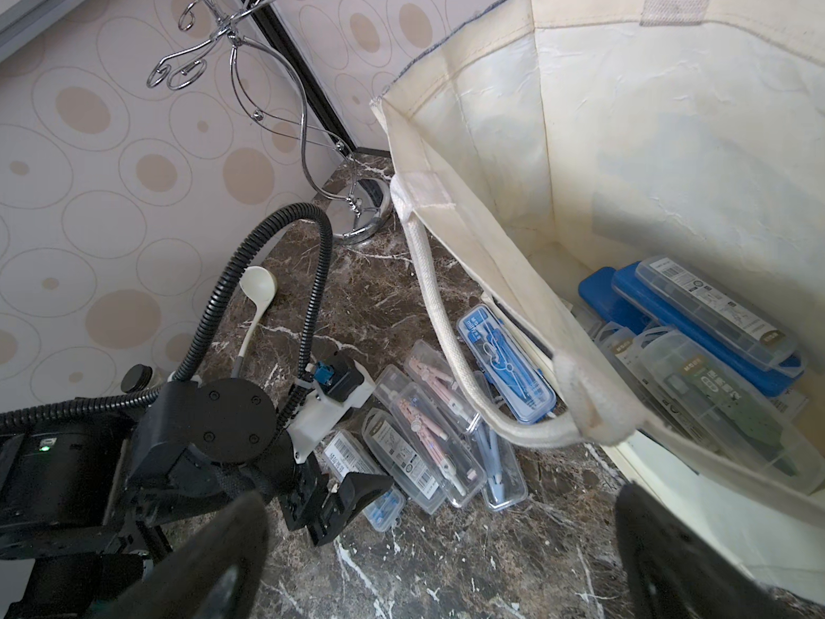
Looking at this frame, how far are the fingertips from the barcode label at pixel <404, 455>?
34.1 cm

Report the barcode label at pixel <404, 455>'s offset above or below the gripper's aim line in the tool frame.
down 24.4 cm

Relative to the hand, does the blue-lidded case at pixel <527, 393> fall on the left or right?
right

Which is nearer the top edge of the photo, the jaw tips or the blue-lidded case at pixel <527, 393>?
the blue-lidded case at pixel <527, 393>

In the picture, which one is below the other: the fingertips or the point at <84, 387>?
the fingertips

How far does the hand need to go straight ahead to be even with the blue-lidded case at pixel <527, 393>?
25.6 cm

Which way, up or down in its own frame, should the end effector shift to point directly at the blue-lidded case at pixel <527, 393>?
down

